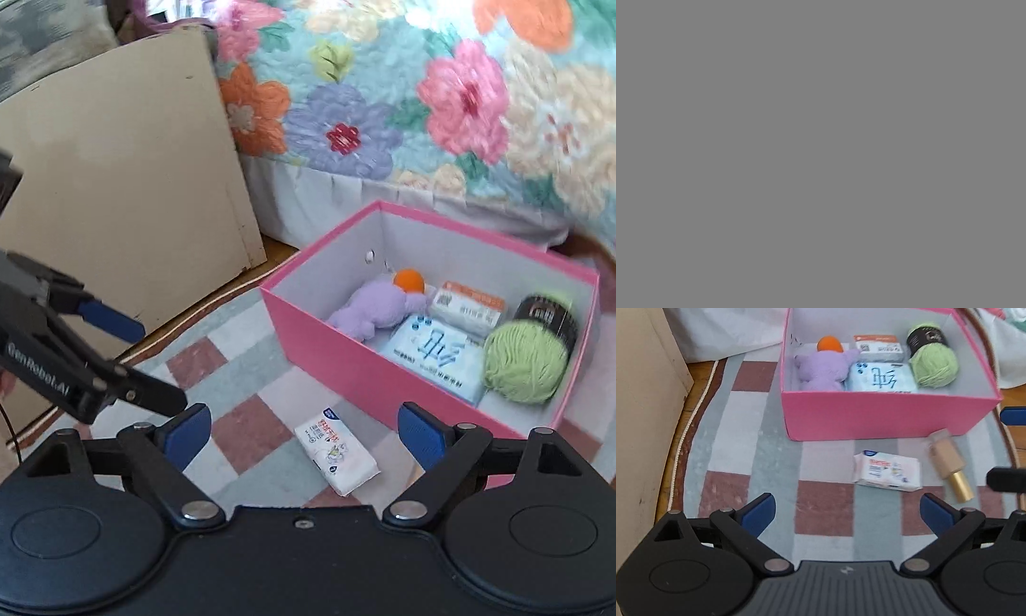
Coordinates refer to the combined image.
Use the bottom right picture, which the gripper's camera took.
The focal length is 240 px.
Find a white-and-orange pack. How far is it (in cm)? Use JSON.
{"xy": [880, 347], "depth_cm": 37.9}
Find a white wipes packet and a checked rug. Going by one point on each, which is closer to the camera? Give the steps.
White wipes packet: at (886, 474), depth ≈ 29.4 cm
Checked rug: at (747, 421), depth ≈ 32.4 cm
Depths: 29.4 < 32.4
Closer to the camera: white wipes packet
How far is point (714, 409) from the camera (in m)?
0.326
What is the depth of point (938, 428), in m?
0.326
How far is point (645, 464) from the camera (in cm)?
22.5
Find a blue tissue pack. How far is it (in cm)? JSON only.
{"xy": [882, 379], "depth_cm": 36.7}
